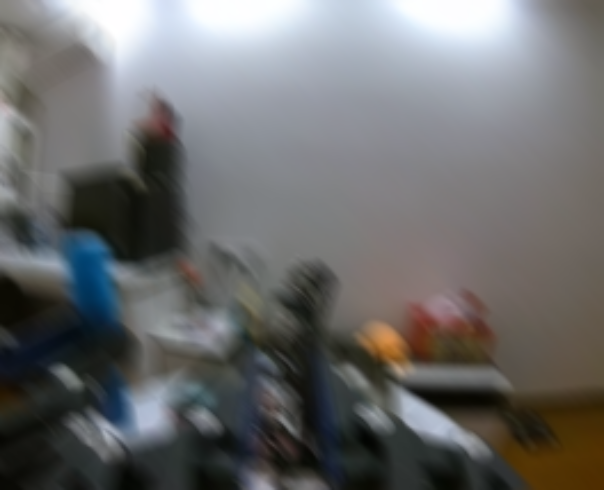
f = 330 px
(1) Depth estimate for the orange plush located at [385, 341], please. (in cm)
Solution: 117cm
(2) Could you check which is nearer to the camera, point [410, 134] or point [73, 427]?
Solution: Point [73, 427]
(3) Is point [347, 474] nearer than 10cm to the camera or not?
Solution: Yes
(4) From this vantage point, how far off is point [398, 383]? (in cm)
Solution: 109cm
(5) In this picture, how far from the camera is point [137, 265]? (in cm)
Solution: 126cm
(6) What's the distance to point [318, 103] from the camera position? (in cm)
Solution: 140cm
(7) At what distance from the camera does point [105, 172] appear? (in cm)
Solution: 144cm
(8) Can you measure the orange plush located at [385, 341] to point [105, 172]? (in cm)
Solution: 154cm
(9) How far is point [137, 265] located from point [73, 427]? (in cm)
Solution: 136cm
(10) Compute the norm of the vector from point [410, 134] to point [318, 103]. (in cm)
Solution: 44cm
